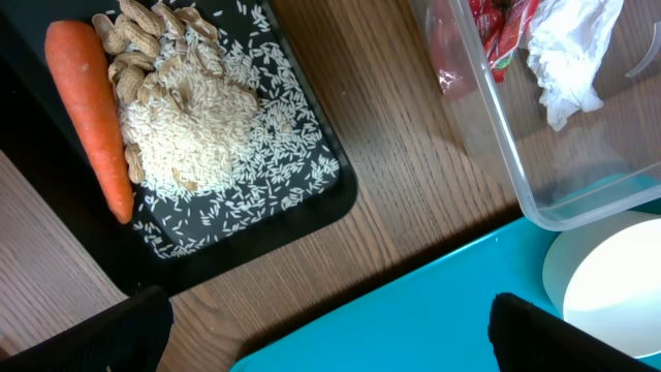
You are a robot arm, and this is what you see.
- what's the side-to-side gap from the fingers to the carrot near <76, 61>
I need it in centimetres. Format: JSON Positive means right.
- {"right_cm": -15.2}
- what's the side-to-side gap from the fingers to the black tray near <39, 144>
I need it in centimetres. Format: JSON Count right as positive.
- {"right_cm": -19.7}
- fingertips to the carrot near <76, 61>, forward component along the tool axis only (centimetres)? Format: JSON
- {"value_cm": 14.0}
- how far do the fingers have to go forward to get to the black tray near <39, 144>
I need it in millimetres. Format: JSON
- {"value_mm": 143}
